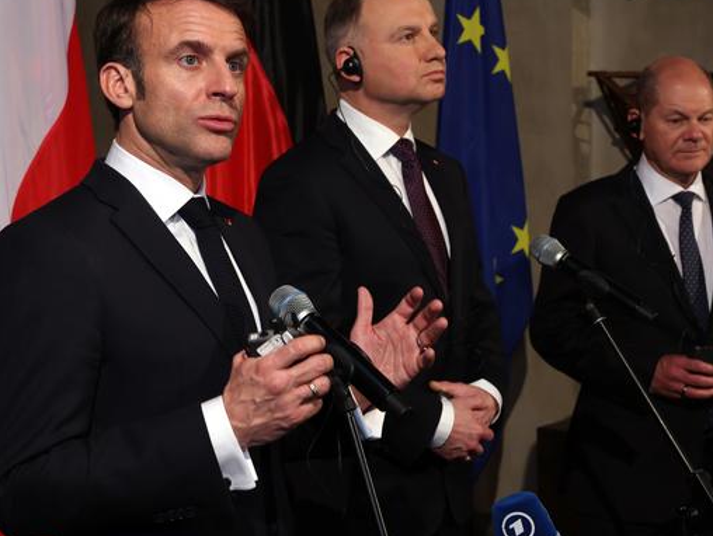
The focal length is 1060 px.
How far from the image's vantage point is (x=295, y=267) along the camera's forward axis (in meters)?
2.27

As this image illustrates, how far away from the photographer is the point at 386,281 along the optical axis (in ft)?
7.54

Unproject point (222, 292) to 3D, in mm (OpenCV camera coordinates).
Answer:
(-197, 36, 1553)

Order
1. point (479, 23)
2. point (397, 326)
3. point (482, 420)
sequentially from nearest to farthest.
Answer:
point (397, 326), point (482, 420), point (479, 23)

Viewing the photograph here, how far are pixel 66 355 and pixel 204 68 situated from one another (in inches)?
19.8

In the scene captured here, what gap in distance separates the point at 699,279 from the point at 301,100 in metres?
1.48

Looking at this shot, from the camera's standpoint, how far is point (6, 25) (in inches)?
97.5

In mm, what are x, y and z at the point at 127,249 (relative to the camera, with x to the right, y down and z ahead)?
(-321, -27, 1480)

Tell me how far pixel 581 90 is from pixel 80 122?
2.15 metres

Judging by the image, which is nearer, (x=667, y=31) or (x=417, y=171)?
(x=417, y=171)

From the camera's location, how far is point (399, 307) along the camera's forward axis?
1.81 meters

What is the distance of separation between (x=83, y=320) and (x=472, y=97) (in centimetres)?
250

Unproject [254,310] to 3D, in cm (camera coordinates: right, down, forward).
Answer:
(-16, 7, 163)

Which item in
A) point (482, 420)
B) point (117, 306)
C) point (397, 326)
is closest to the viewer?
point (117, 306)

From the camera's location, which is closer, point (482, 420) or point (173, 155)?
point (173, 155)

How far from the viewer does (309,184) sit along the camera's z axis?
2.32m

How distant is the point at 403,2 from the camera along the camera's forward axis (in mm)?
2479

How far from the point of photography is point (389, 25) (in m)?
2.47

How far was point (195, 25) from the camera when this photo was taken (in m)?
1.61

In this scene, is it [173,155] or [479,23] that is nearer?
[173,155]

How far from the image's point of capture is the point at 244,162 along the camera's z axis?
11.0 feet

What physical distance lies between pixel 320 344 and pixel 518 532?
319 mm

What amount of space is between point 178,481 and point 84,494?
0.39ft
